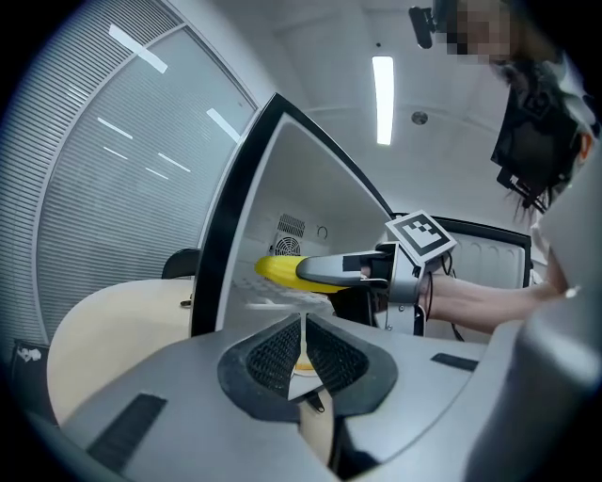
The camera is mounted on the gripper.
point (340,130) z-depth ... 2.24 metres
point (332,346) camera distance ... 0.07 metres
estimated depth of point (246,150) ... 0.12 metres
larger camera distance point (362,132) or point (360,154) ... Point (360,154)
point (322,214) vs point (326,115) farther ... Point (326,115)
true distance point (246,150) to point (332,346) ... 0.17 metres
